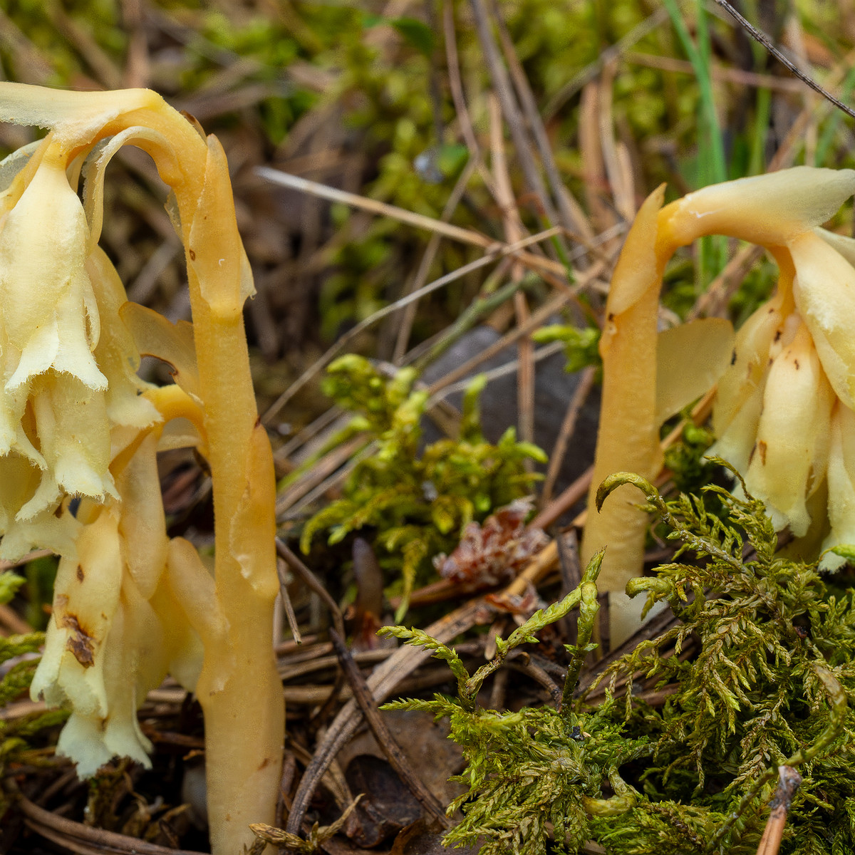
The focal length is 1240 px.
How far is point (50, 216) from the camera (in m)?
0.061
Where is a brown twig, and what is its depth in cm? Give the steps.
Pixel: (380, 693)
Endpoints: (288, 828), (474, 599)
Size in the image = √((474 − 288)² + (828 − 599)²) = 295 px
Physical size ≈ 1.9 cm
Depth = focal length × physical size / size in the image = 1240 × 1.9 / 295 = 8.0 cm
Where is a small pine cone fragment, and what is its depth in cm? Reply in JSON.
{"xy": [492, 548], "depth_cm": 8.4}
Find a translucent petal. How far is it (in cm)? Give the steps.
Pixel: (791, 434)
Endpoints: (779, 529), (804, 326)
Size in the image = √((804 − 779)² + (529 − 326)²) = 205 px
Physical size ≈ 1.1 cm
Depth = focal length × physical size / size in the image = 1240 × 1.1 / 205 = 6.7 cm
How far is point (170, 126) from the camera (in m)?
0.065
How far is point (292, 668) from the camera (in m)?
0.083
